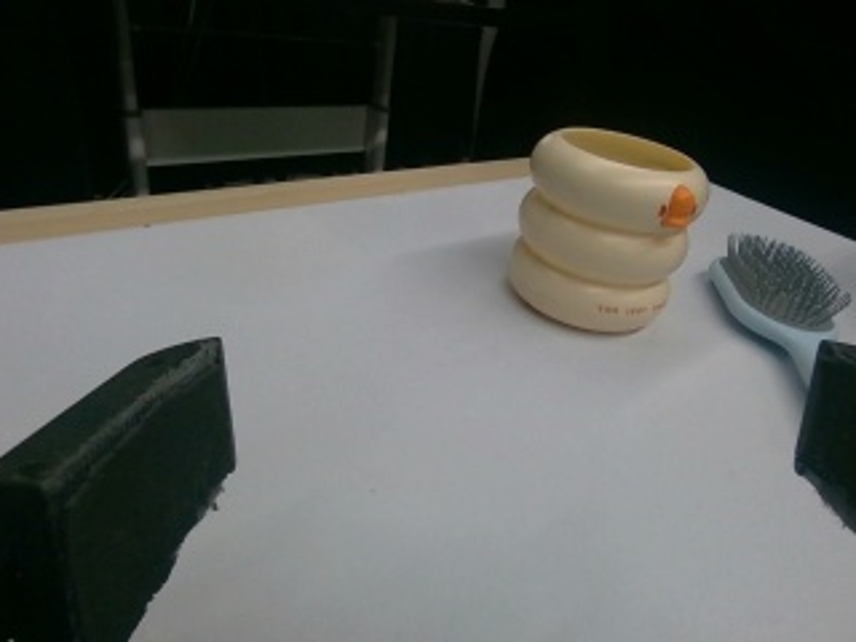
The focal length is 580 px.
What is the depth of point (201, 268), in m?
0.335
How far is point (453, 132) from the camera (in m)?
2.331
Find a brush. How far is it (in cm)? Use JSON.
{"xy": [782, 298], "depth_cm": 37.4}
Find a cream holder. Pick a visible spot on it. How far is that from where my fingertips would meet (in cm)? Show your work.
Where the fingertips would meet: at (512, 359), depth ≈ 11.4 cm
Cream holder: at (613, 201), depth ≈ 30.0 cm
Ahead = object depth - fingertip depth = 30.0 - 11.4 = 18.6 cm
Right of the fingertips ≈ 6.8 cm
Down from the fingertips ≈ -6.9 cm
Straight-line distance = √(ahead² + right² + down²) = √(18.6² + 6.8² + (-6.9)²) = 21.0 cm
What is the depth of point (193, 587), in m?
0.178
